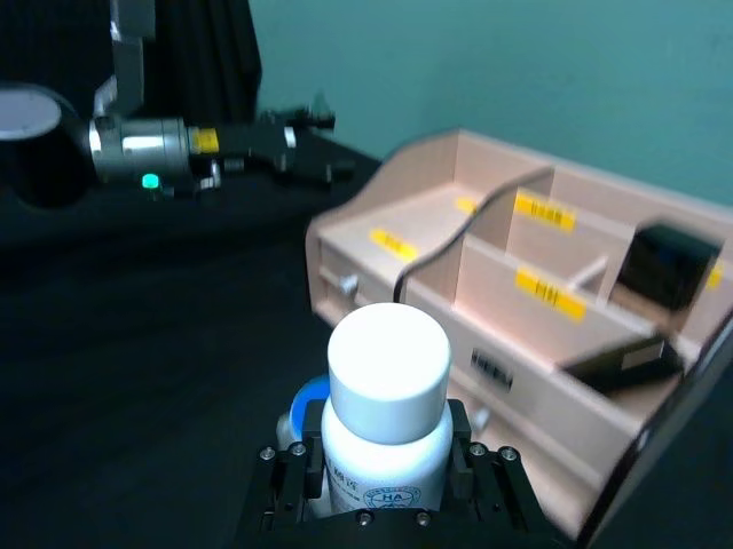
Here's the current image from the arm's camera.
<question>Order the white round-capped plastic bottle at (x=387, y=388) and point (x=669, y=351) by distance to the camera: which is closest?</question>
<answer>white round-capped plastic bottle at (x=387, y=388)</answer>
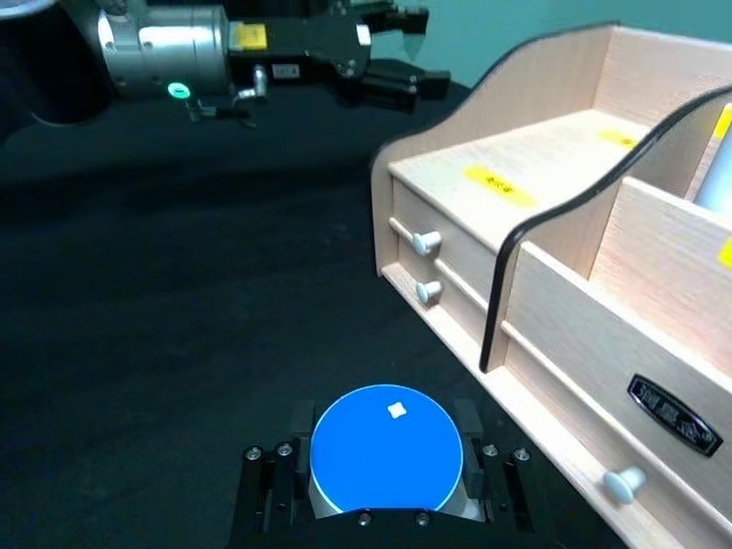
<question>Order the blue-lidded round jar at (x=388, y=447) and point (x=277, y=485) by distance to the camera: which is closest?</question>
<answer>point (x=277, y=485)</answer>
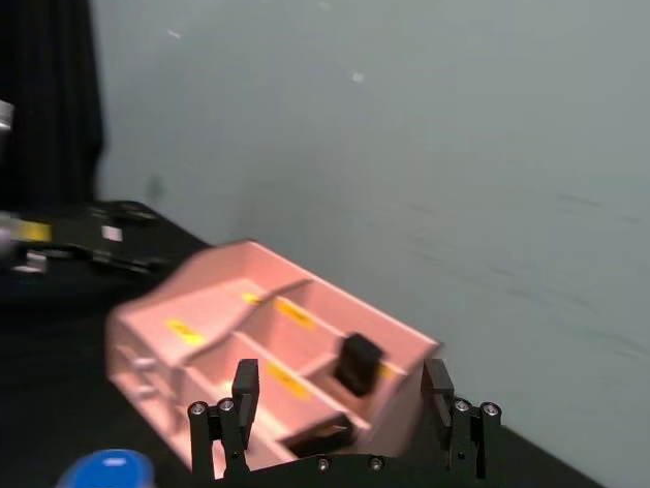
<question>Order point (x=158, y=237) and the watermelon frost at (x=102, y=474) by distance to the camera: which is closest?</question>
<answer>watermelon frost at (x=102, y=474)</answer>
